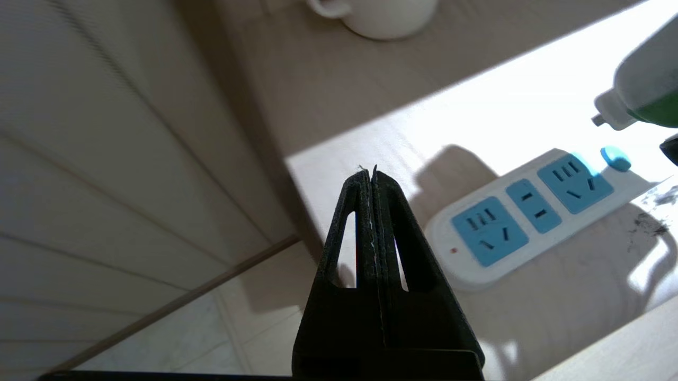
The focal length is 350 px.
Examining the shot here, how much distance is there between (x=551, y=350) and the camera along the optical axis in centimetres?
21.8

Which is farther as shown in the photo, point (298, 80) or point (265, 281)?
point (265, 281)

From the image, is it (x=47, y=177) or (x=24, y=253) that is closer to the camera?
(x=47, y=177)

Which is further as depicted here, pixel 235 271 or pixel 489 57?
pixel 235 271

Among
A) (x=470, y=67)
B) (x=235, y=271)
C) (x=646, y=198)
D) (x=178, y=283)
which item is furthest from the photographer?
(x=235, y=271)

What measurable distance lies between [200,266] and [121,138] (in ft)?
1.509

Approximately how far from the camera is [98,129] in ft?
1.209

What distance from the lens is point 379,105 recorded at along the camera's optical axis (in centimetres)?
29.1

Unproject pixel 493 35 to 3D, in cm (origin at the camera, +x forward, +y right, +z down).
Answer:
(31.5, 13.7, -14.4)

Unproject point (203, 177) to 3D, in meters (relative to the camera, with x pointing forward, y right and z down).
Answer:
(0.527, -0.212, -0.025)

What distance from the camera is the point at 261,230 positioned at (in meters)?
0.799

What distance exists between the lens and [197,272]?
31.46 inches

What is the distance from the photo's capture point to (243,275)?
38.15 inches

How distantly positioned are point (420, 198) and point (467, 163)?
0.154ft

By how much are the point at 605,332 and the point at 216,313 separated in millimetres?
902

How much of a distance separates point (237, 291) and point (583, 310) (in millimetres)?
877

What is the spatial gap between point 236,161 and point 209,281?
469 millimetres

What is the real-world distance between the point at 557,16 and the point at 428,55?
0.128 m

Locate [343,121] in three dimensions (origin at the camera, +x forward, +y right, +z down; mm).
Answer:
(287, 1, -59)

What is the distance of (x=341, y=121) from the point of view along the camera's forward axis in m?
0.287

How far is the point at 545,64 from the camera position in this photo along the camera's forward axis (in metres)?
0.298

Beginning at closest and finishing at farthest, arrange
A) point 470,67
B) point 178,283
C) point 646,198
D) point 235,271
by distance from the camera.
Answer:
1. point 646,198
2. point 470,67
3. point 178,283
4. point 235,271

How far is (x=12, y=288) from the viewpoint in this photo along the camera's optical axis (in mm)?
493
